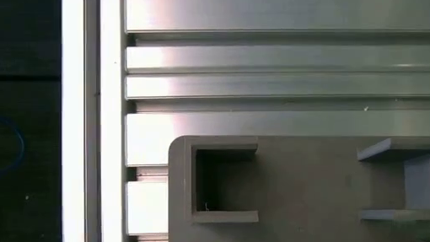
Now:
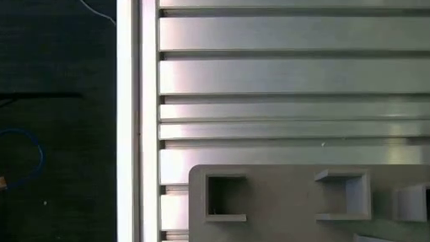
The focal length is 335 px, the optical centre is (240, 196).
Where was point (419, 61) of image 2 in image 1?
out of view
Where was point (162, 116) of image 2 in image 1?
[130, 65]
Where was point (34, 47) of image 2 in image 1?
[13, 26]
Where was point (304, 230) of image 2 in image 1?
[344, 235]
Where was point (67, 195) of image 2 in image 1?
[50, 188]
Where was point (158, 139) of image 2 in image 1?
[125, 99]
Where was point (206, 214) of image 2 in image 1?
[193, 211]
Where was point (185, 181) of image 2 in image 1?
[165, 161]
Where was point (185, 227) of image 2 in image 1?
[165, 230]
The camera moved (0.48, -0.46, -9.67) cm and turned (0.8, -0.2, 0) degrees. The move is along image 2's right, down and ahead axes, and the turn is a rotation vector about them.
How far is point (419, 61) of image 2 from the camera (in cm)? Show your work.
Same point in image 1: out of view, so can't triangulate
Depth ≈ 30.1 cm
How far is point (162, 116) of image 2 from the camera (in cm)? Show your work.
Same point in image 1: (130, 65)
Lens distortion: small
Without the rotation = (130, 65) rotated by (-0.8, 0.2, 0) degrees = (132, 71)
Parallax in y = 71 − 116 = -45 px
Pixels from centre = 71 − 196 = -125 px
Depth = (focal length × move down − pixels from centre × move ahead) / parallax = (335 × (-0.46) − (-125) × (-9.67)) / (-45) = (-154.1 − 1208.75) / (-45) = -1362.85 / (-45) = 30.3 cm
